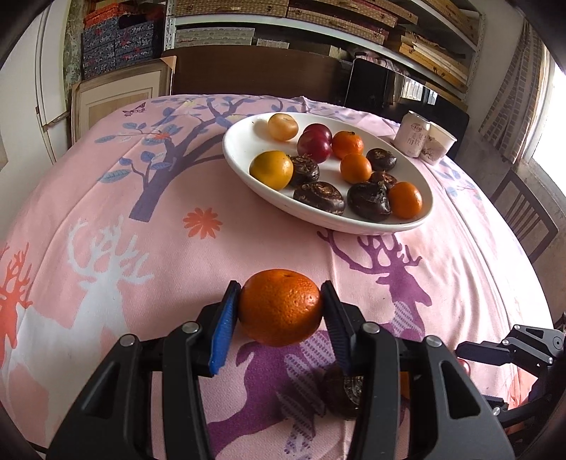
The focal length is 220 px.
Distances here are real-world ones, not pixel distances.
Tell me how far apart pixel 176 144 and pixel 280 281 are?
251 mm

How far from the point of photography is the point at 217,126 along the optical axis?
0.30 metres

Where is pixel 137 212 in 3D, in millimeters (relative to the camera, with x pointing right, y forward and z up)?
(-129, 167, 19)

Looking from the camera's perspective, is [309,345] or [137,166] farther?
[137,166]

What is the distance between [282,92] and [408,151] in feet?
2.64

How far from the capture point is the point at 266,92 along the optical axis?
0.91 m

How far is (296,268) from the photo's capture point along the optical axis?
159mm

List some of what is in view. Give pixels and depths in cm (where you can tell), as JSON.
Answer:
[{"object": "wooden chair", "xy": [527, 219]}, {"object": "orange tangerine", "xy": [280, 306], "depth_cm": 9.7}, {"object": "white oval plate", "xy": [244, 142], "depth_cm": 24.7}]

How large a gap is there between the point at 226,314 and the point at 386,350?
69mm

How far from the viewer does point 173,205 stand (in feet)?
0.59

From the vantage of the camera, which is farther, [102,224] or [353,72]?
[353,72]

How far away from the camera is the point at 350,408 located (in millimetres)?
95

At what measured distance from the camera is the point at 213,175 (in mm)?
216

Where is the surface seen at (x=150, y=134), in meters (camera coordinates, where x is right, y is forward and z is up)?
(-0.201, 0.272, 0.155)

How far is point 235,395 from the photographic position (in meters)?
0.10

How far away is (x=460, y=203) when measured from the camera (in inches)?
11.30

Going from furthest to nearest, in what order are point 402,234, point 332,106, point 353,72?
1. point 353,72
2. point 332,106
3. point 402,234

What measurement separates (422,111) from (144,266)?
144.5 cm
